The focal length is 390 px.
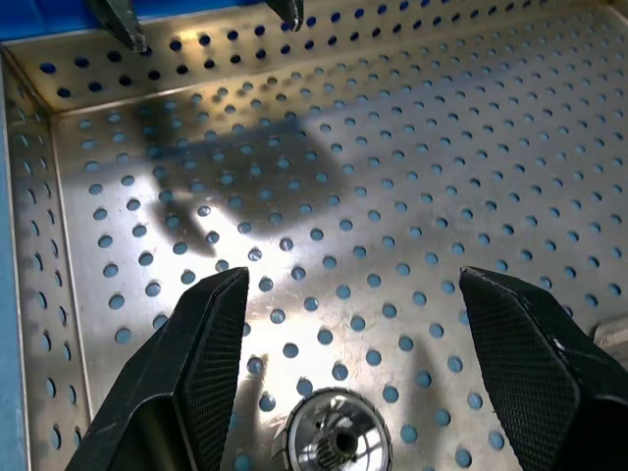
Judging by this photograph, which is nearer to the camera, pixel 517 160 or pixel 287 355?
pixel 287 355

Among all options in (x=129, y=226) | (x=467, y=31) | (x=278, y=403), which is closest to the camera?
(x=278, y=403)

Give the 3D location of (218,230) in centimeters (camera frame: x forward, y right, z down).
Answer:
(17.8, -4.3, -0.4)

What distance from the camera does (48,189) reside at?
17.0 centimetres

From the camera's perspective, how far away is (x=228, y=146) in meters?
0.200

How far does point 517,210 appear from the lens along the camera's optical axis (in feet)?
0.649

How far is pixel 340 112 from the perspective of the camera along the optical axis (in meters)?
0.218

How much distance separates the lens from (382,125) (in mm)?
216

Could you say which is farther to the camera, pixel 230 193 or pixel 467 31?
pixel 467 31

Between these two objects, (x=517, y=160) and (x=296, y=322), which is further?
(x=517, y=160)

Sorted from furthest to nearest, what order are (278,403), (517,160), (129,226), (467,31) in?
(467,31)
(517,160)
(129,226)
(278,403)

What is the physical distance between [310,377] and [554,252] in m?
0.135

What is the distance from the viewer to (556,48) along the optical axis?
0.866ft

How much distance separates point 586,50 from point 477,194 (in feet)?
0.545

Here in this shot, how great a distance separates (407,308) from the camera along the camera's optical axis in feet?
0.553

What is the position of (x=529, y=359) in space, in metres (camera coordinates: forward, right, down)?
(0.072, 0.041, 0.023)

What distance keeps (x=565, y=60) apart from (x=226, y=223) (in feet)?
0.836

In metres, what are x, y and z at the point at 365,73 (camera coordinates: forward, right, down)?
(0.235, 0.034, -0.102)

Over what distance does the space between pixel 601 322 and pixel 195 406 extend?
18.7cm

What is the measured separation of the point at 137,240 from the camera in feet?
0.562

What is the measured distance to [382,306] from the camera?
168 millimetres

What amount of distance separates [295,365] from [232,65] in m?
0.167

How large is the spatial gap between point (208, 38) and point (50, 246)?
0.129 m
